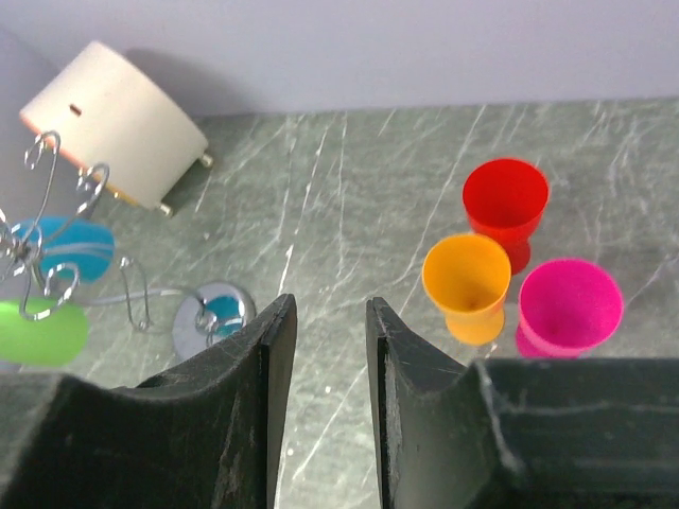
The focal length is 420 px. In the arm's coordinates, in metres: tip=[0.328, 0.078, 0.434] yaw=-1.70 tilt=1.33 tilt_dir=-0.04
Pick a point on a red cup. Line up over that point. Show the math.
Red cup: pixel (505, 193)
Going straight down, the gripper lands at: (457, 400)
Gap right in the image ≈ 0.086 m
Gap up in the image ≈ 0.210 m
Image right, in the arm's axes = (cos(yaw), sin(yaw)) = (cos(-1.70), sin(-1.70)) = (-0.129, -0.992)
Image up, in the arm's axes = (-sin(yaw), cos(yaw)) = (0.992, -0.129)
Move = gap right * image right + gap up * image up = 0.086 * (-0.129, -0.992) + 0.210 * (0.992, -0.129) = (0.197, -0.112) m
Target = tip + move = (0.328, 0.078) + (0.197, -0.112) = (0.525, -0.034) m
Distance to move = sqrt(0.197^2 + (-0.112)^2) = 0.227 m
Lined up before moving (within 0.02 m)? 0.227 >= 0.02, so no
